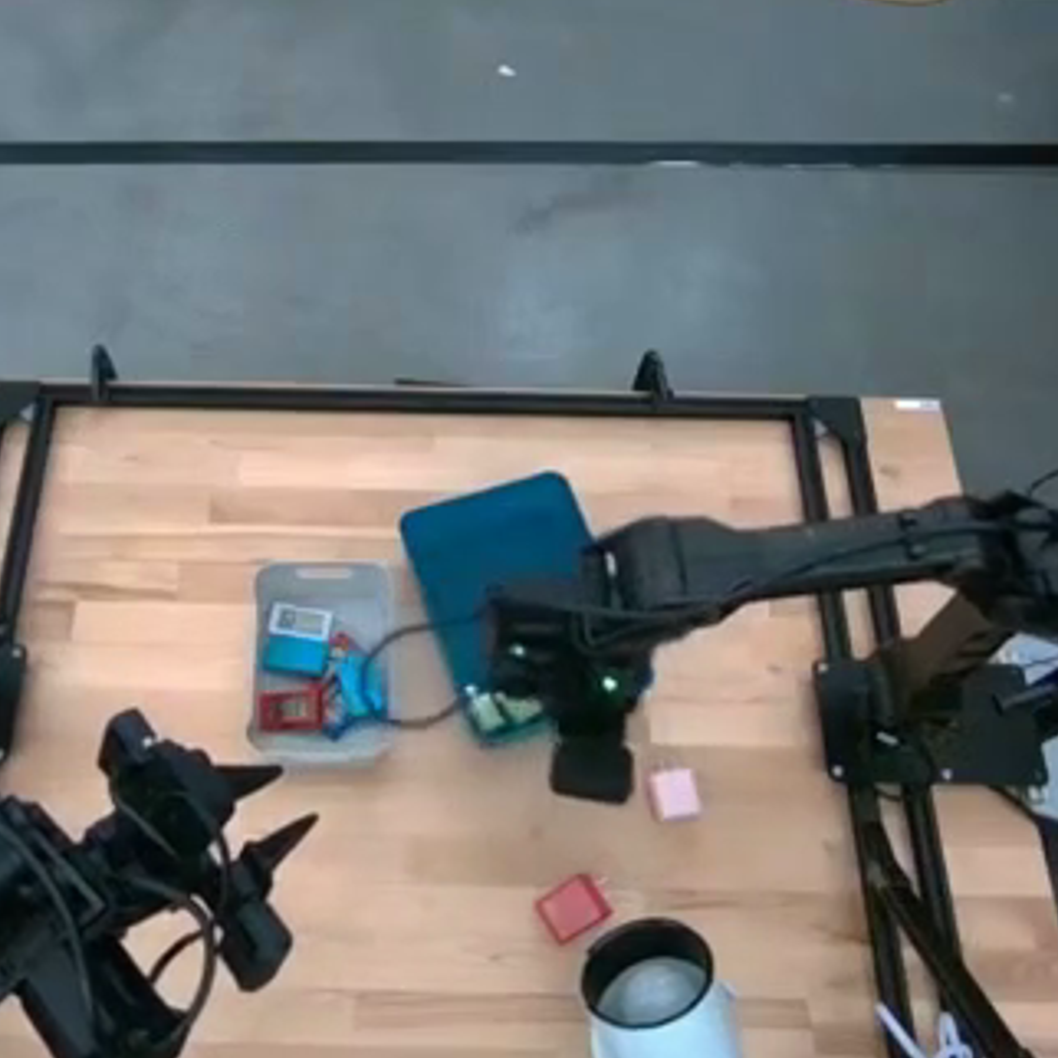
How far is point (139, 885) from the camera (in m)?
0.574
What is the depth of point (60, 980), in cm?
50.7
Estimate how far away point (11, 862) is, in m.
0.498
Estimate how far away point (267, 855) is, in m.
0.631
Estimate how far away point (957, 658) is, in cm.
81.2
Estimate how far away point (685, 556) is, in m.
0.673
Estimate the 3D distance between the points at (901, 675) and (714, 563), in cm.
34.3
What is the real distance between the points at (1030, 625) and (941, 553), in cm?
10.2
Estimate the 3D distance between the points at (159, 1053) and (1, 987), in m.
0.086
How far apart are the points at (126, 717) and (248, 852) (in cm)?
11.3
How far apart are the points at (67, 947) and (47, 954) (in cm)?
1.0
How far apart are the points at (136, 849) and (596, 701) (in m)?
0.369
